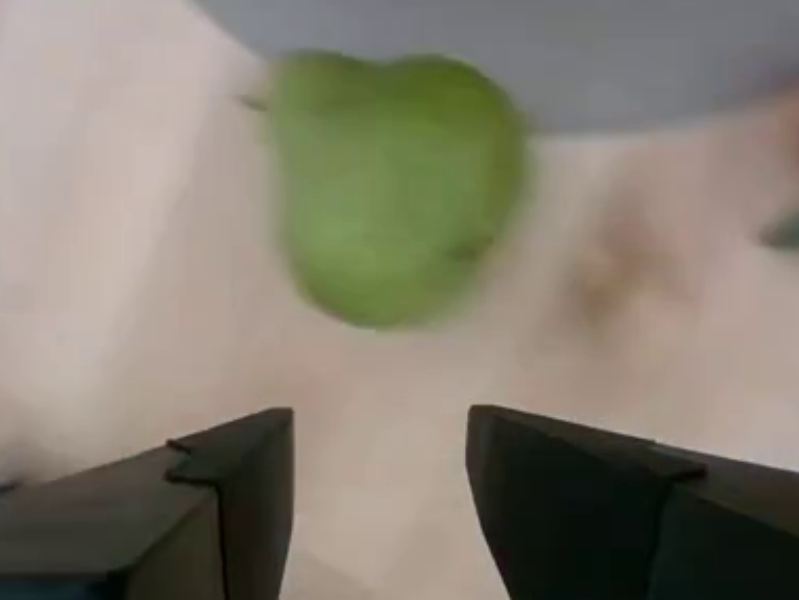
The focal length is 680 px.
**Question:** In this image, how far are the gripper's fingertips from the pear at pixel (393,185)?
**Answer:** Close to 9.9 centimeters.

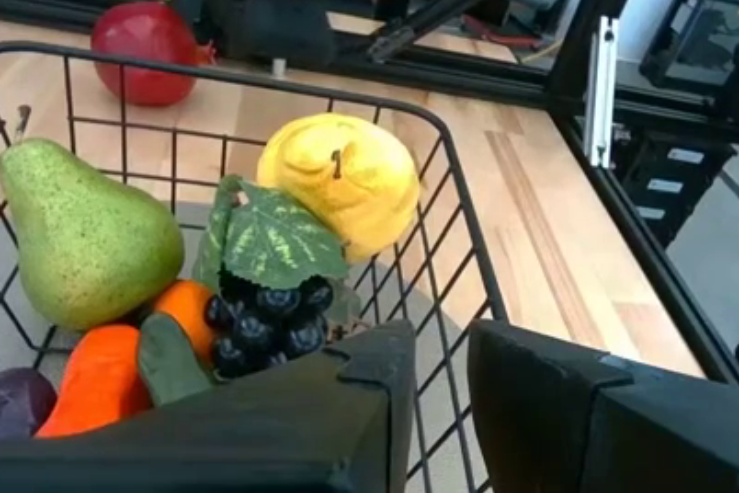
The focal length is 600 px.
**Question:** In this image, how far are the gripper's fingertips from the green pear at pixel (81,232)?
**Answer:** Close to 19.9 centimeters.

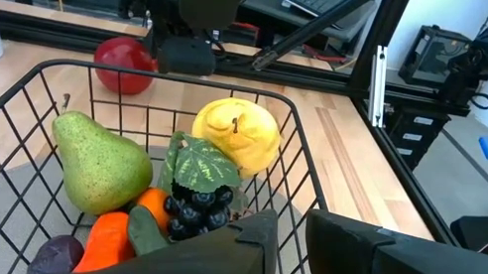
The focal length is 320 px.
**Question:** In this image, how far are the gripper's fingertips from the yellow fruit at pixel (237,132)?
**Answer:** Close to 16.2 centimeters.

